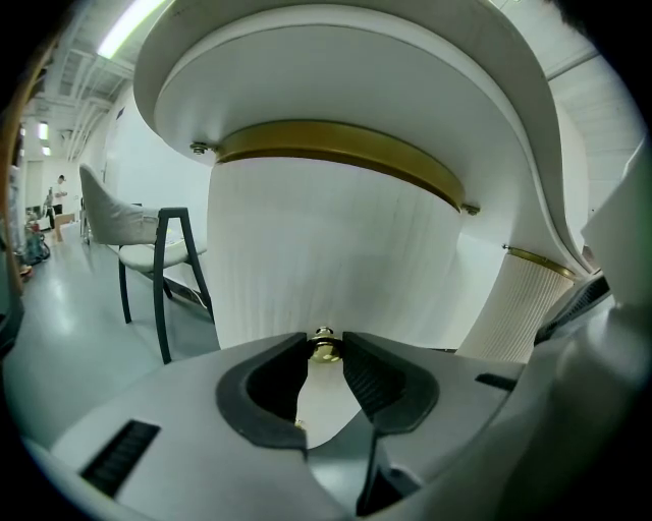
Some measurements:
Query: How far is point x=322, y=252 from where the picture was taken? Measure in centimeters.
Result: Approximately 10.4 centimeters
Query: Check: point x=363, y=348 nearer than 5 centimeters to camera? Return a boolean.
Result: False
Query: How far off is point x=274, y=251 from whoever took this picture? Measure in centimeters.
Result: Approximately 10.4 centimeters
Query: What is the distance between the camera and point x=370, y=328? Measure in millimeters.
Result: Approximately 114 millimeters
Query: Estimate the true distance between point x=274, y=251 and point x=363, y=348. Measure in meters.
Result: Approximately 0.084 meters
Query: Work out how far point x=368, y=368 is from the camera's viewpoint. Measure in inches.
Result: Approximately 2.9 inches
